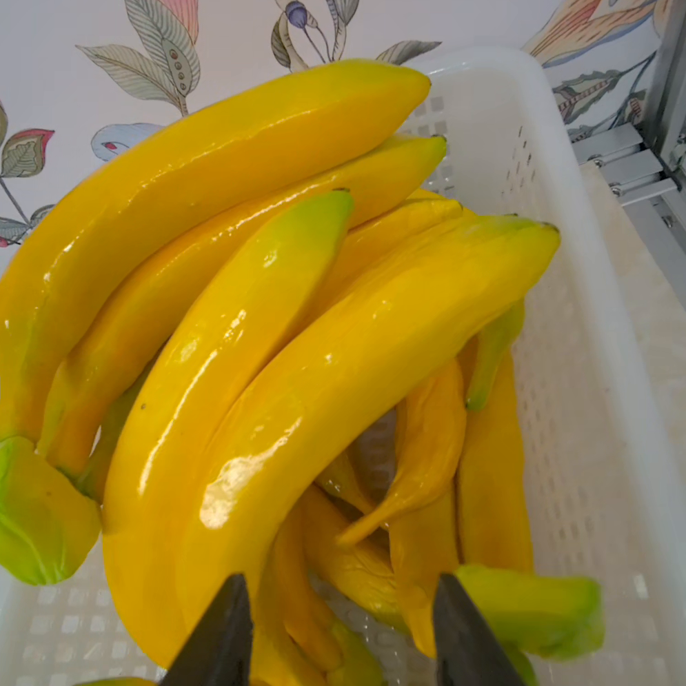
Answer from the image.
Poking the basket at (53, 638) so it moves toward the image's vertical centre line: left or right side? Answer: left
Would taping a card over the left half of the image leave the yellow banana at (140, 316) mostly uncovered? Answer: no
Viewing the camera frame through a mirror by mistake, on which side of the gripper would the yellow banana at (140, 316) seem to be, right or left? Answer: right
